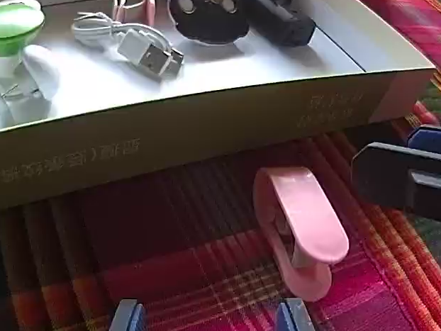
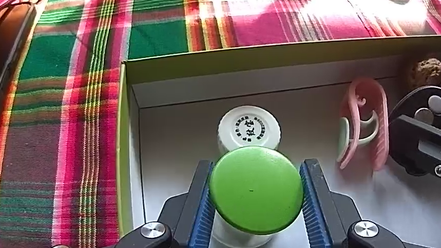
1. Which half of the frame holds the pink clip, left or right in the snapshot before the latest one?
right
